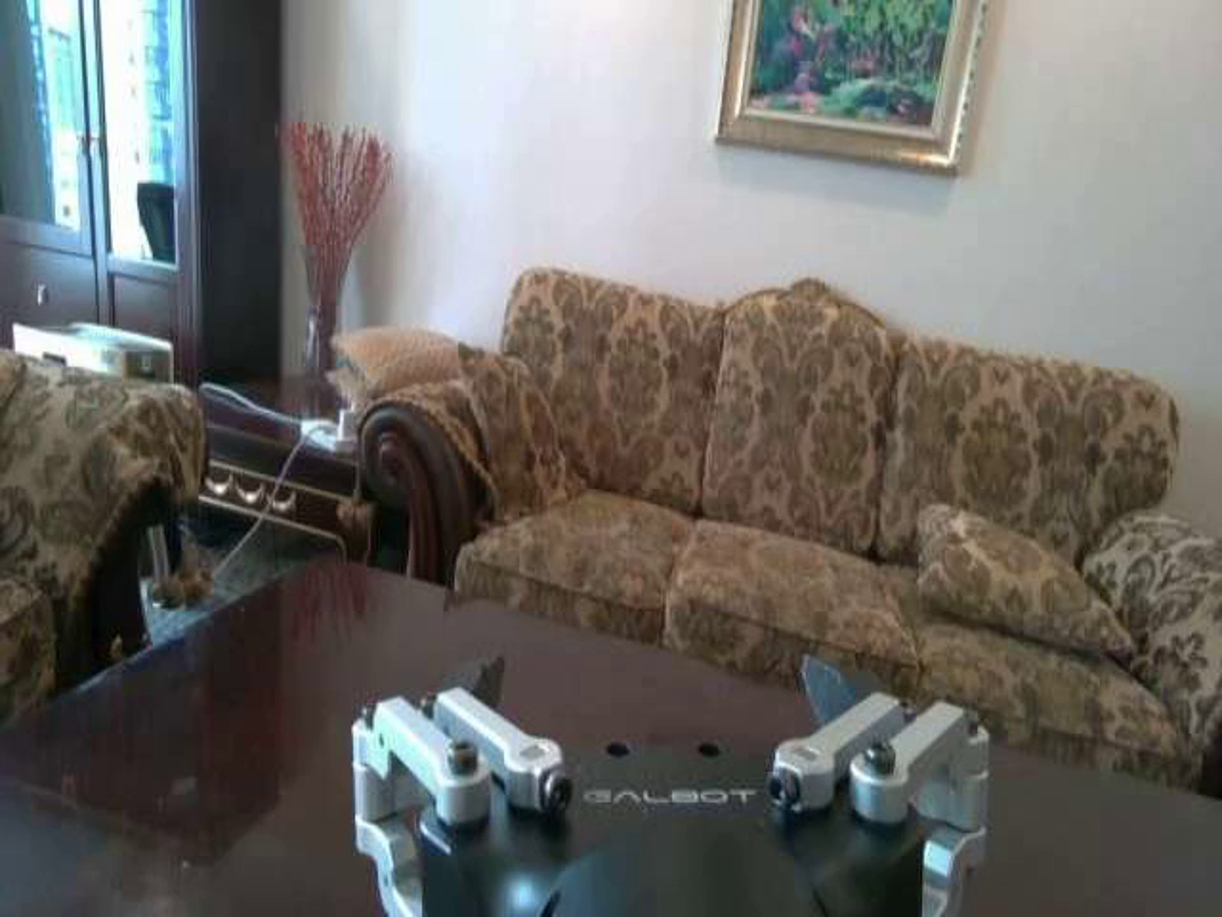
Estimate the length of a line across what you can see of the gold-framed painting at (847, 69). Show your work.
True size ≈ 78.0 cm
Edge pixels: (730, 53), (970, 87)
Apparent size = √((970 - 730)² + (87 - 53)²) = 242 px
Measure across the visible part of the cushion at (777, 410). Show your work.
True size ≈ 52.5 cm
Edge pixels: (714, 403), (884, 423)
Apparent size = √((884 - 714)² + (423 - 403)²) = 171 px
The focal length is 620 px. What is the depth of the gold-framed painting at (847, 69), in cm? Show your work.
Depth = focal length · true size / apparent size = 620 · 78.0 / 242 = 199.8 cm
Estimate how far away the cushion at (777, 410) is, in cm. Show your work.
Depth = focal length · true size / apparent size = 620 · 52.5 / 171 = 190.4 cm
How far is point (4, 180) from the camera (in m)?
2.476
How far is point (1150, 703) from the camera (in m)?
1.296
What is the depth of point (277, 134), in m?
2.565
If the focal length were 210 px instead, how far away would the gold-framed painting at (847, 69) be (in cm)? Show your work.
Depth = focal length · true size / apparent size = 210 · 78.0 / 242 = 67.7 cm
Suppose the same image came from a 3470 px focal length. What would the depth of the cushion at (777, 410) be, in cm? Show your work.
Depth = focal length · true size / apparent size = 3470 · 52.5 / 171 = 1065.4 cm
